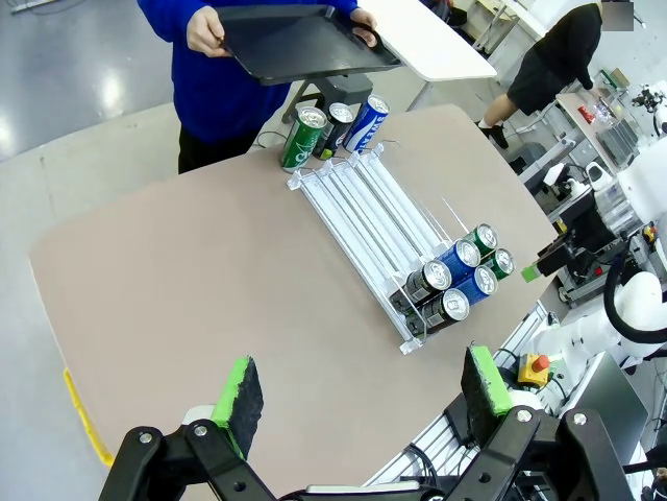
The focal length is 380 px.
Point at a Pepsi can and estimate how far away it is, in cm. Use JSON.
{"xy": [462, 258], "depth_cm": 58.8}
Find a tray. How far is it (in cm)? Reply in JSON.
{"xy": [283, 44], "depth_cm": 64.3}
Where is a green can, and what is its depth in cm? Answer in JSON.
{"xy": [501, 261], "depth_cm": 62.3}
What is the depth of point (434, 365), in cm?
64.7
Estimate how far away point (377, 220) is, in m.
0.73
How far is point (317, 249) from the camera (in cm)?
65.7
